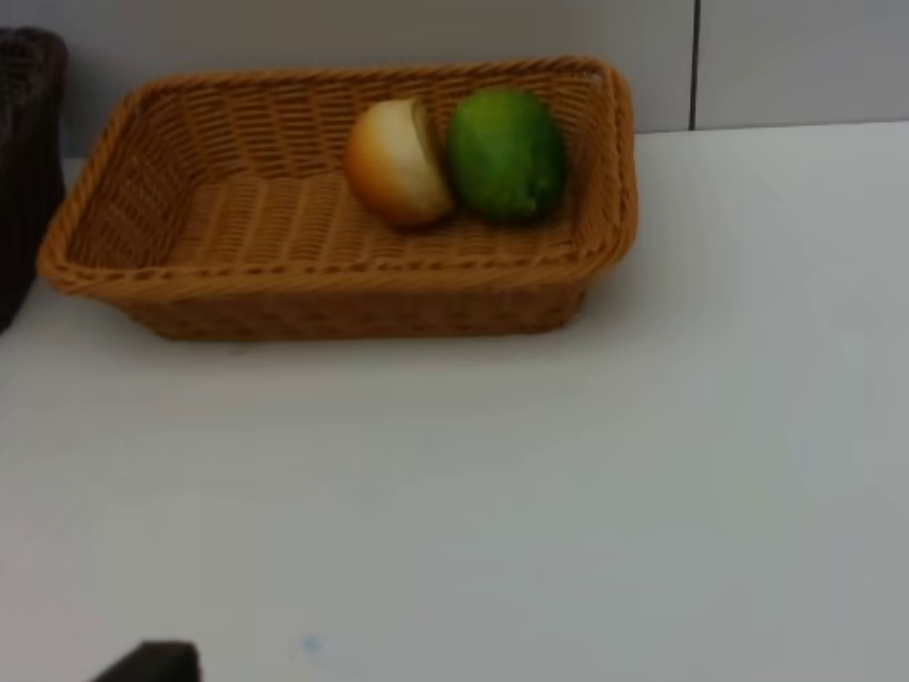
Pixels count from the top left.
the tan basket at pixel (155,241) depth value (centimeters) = 55.6
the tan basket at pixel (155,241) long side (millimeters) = 278
